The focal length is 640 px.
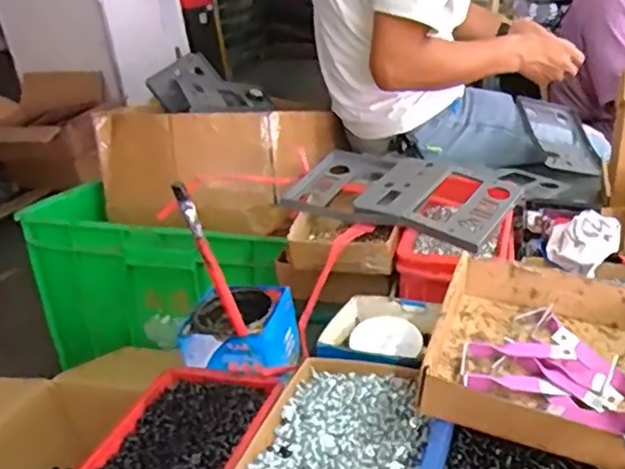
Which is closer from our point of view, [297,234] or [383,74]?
[297,234]

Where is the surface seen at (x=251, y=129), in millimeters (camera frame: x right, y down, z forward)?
(-97, -181, 1135)

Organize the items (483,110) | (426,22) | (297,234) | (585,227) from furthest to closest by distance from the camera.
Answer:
(483,110)
(426,22)
(297,234)
(585,227)

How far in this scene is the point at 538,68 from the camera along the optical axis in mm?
1103

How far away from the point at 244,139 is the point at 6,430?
55.5 cm

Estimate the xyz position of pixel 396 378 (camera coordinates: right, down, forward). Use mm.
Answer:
(88, 148, 649)

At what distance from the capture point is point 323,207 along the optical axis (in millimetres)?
908

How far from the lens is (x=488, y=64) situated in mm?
1093

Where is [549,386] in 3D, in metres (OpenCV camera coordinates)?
(0.216, 0.138, 0.549)

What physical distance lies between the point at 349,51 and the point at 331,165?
1.036 feet

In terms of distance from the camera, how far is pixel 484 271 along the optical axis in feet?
2.077

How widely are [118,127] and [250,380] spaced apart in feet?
2.257

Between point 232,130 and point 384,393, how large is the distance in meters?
0.638

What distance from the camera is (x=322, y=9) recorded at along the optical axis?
1.250m

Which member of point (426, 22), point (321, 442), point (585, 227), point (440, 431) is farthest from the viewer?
point (426, 22)

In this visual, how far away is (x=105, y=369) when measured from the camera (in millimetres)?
1082

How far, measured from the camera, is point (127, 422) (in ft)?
2.102

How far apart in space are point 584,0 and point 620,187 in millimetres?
922

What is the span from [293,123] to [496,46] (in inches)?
15.72

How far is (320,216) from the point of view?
2.992ft

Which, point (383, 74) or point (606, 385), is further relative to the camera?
point (383, 74)

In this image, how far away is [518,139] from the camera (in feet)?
4.050

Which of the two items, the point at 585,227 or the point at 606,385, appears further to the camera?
the point at 585,227
